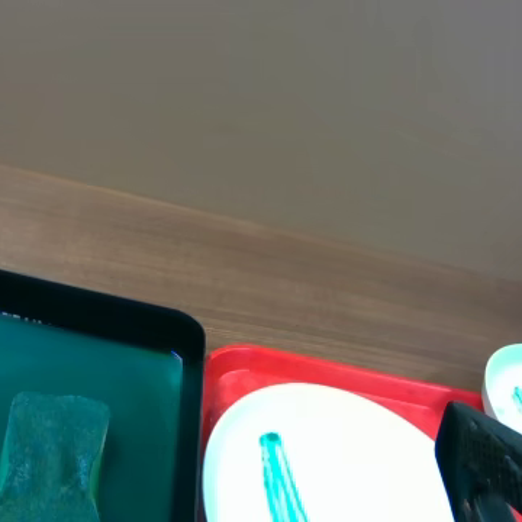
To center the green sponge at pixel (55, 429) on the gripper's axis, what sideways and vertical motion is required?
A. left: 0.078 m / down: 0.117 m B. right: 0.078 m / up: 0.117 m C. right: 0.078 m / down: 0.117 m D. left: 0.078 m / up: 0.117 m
A.
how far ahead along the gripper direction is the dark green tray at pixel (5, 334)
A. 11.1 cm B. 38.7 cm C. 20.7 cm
C.
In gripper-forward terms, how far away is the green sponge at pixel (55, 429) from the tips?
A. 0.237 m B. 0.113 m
B.
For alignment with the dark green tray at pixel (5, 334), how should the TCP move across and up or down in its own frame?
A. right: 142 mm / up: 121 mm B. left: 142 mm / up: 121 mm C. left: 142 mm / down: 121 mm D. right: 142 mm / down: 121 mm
C.
